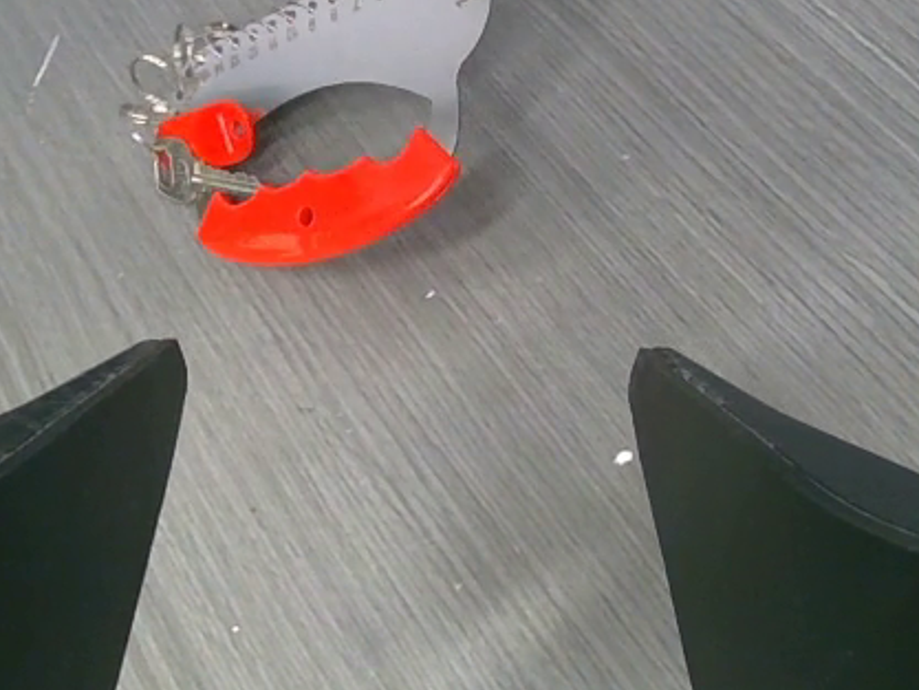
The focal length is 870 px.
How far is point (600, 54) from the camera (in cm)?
29.4
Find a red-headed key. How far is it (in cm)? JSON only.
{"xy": [212, 131], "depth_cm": 30.9}
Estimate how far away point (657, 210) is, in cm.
27.4
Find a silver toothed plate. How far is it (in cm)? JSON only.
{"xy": [349, 54], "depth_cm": 30.9}
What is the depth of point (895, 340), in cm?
24.6
